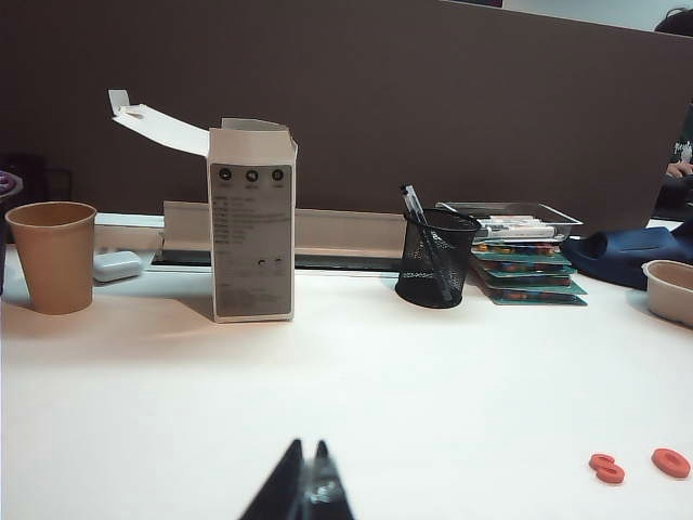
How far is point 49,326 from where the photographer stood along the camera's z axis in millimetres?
455

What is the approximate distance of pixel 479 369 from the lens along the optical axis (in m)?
0.466

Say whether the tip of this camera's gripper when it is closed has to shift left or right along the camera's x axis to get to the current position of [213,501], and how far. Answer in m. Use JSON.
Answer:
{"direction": "left", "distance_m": 0.077}

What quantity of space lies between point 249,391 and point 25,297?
277mm

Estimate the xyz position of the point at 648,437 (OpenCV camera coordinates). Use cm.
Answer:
(23.7, 14.2, 40.0)

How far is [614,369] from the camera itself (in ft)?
1.614

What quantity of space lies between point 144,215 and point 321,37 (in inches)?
13.75

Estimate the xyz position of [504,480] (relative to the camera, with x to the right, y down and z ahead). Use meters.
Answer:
(0.102, 0.151, 0.340)

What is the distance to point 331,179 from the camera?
72.5 centimetres

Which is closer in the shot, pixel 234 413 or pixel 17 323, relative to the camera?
pixel 234 413

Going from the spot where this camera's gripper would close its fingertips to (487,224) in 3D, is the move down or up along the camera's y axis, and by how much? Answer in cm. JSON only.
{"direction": "up", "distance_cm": 8.8}

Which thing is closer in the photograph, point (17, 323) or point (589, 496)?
point (589, 496)

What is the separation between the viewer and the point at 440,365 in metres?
0.464

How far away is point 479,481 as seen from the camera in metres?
0.336

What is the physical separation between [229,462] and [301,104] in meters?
0.494

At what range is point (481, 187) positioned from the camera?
76.9 centimetres

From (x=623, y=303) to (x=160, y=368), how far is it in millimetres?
567

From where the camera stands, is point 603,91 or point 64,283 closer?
point 64,283

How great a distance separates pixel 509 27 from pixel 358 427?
1.911ft

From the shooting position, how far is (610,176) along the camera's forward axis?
2.620 ft

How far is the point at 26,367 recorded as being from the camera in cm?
39.7

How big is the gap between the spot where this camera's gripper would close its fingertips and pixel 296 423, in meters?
0.290

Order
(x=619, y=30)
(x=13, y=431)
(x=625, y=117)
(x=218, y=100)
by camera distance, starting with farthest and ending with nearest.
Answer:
(x=625, y=117)
(x=619, y=30)
(x=218, y=100)
(x=13, y=431)

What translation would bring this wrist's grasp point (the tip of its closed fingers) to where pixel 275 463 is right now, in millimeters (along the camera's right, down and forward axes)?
(-45, 98, 238)

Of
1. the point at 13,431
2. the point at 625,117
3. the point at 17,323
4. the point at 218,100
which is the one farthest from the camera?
the point at 625,117

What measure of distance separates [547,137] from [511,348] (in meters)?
0.392

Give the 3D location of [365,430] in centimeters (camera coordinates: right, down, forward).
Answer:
(0.7, 12.7, 37.1)
